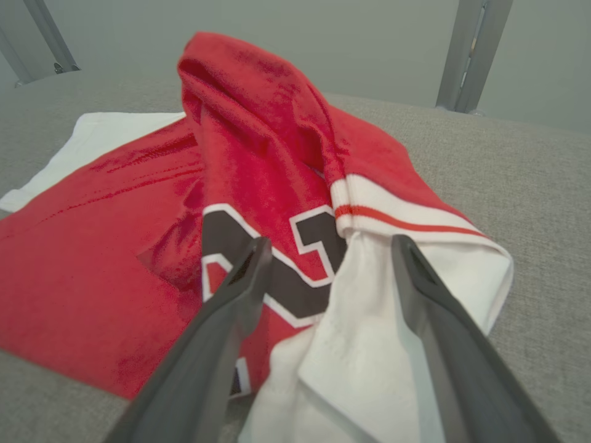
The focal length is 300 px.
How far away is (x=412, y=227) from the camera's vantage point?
0.364 feet

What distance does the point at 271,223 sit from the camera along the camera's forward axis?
121mm

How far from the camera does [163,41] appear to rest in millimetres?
707

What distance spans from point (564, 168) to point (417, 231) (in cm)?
18.0

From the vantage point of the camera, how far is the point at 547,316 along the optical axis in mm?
125

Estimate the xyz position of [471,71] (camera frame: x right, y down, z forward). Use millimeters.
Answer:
(300, -256, 488)

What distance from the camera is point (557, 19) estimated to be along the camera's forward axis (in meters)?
0.393

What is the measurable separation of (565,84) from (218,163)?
590 millimetres

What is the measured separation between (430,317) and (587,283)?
0.125 metres

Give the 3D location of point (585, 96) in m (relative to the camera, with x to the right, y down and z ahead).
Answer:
(0.464, -0.200, 0.434)

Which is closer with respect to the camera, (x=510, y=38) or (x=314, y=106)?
(x=314, y=106)

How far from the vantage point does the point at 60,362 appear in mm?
133

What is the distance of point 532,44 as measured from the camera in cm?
42.5

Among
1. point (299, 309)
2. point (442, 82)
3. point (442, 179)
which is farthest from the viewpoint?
point (442, 82)

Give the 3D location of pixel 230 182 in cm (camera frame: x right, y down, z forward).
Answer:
(-2.5, -1.5, 12.1)

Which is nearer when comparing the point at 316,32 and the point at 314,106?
the point at 314,106

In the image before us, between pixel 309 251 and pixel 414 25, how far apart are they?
527mm

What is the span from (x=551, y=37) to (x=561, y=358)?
0.522m

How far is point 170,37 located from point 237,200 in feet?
2.449

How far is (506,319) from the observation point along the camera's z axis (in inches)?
4.99

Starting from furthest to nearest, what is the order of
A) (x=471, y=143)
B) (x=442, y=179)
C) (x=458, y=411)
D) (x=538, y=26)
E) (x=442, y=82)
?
(x=442, y=82), (x=538, y=26), (x=471, y=143), (x=442, y=179), (x=458, y=411)

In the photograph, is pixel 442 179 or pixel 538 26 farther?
pixel 538 26

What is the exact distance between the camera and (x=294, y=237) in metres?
0.119
